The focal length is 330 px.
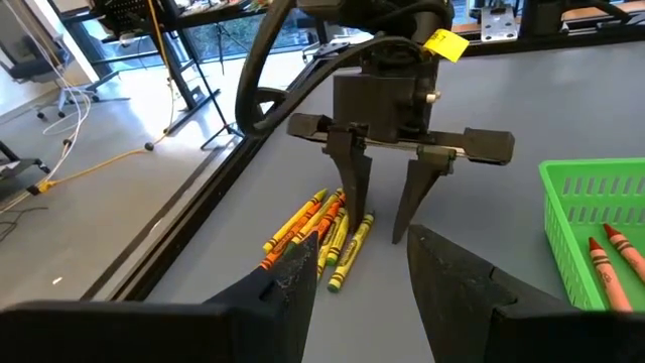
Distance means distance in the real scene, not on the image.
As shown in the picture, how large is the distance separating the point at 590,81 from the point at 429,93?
0.30 meters

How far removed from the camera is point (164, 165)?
2227 mm

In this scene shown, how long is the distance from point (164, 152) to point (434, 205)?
2.45m

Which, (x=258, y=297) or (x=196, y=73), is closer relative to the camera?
(x=258, y=297)

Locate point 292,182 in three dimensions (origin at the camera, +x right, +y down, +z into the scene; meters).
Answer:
(-0.037, -0.003, 0.370)

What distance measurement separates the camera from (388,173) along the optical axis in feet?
1.14

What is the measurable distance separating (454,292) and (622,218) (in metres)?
0.24

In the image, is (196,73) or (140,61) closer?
(196,73)

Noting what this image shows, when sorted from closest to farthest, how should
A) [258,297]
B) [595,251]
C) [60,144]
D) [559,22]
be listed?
[258,297] < [595,251] < [559,22] < [60,144]

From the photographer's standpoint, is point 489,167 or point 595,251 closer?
point 595,251

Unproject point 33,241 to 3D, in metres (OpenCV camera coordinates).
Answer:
(-1.693, 0.328, 1.872)

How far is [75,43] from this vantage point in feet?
11.40

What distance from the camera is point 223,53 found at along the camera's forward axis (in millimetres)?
3485

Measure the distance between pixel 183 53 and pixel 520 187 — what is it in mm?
3420

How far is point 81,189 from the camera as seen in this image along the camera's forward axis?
7.312ft

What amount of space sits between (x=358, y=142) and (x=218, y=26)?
363.3 centimetres

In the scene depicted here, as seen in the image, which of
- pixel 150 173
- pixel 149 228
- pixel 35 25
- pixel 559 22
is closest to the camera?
pixel 559 22

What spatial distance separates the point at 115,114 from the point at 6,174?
3.550 feet

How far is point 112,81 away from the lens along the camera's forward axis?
361.2 centimetres

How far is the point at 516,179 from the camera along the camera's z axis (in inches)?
11.81

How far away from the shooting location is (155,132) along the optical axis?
2661 mm

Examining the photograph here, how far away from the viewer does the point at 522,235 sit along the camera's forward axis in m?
0.26

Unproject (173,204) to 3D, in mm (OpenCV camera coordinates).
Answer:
(-868, 110, 1860)
